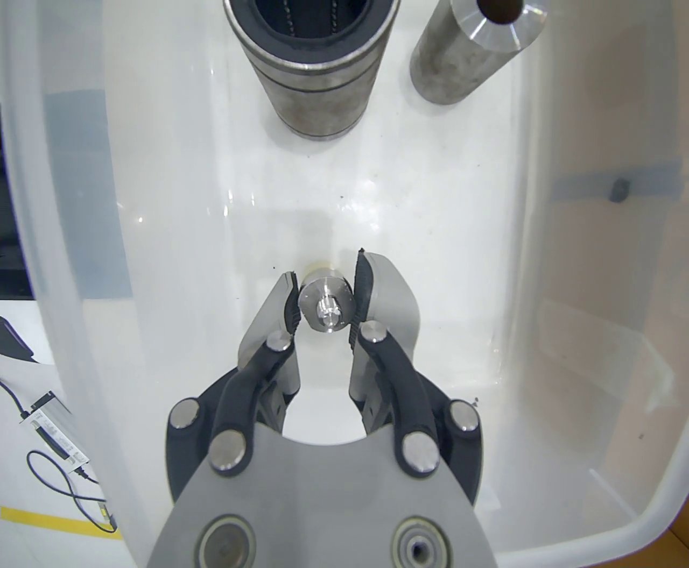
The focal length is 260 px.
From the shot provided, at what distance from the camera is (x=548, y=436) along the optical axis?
0.128 m

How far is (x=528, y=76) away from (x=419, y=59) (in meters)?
0.065

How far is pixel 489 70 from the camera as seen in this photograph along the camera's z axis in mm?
99

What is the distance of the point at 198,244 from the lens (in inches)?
5.82

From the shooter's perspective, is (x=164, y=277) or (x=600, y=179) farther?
(x=164, y=277)

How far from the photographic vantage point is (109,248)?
149mm

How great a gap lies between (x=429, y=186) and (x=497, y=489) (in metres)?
0.225

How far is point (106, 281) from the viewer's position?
15.4cm

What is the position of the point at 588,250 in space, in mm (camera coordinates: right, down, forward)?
(113, -10, 106)

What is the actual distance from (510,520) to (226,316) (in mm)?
242

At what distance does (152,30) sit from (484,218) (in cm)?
20.5

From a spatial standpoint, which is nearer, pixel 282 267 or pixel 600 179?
pixel 600 179

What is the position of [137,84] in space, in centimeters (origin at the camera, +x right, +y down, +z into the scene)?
(-10.4, -10.1, 12.9)

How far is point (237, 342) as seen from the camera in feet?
0.530

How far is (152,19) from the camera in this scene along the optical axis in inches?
4.74

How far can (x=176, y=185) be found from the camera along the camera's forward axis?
14.1cm

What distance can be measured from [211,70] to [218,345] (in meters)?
0.155

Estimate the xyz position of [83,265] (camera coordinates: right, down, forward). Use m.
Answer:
(-0.153, -0.005, 0.152)

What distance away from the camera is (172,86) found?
12.9 centimetres

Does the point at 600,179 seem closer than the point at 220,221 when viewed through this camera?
Yes

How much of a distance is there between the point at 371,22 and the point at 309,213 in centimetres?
9.0
